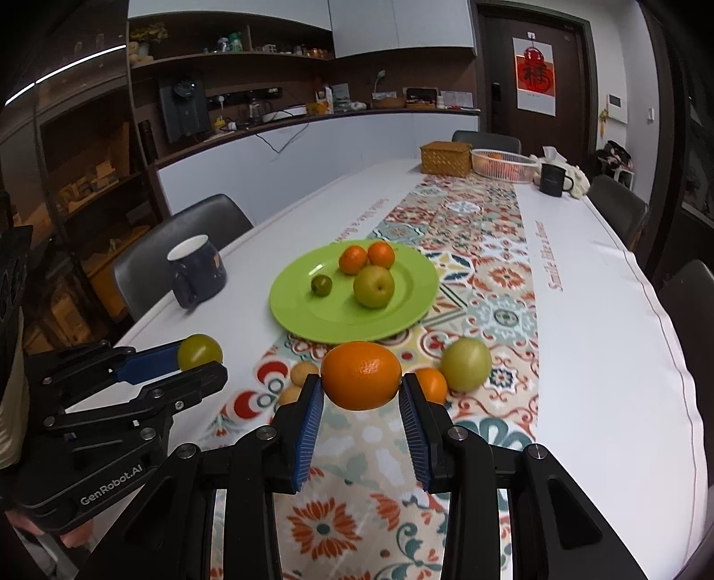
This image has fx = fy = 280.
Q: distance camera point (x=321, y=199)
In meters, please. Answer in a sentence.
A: The depth of point (x=321, y=199) is 0.715 meters.
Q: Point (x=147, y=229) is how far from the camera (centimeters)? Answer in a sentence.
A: The range from the camera to point (x=147, y=229) is 83.8 centimeters.
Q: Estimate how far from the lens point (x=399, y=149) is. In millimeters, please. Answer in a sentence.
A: From the viewpoint of this photo, point (x=399, y=149) is 1785 millimeters away.
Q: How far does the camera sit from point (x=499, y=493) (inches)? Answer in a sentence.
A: Looking through the camera, point (x=499, y=493) is about 5.5 inches away.
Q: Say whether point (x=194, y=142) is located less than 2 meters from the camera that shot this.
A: Yes.
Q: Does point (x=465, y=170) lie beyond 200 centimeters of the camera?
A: No.
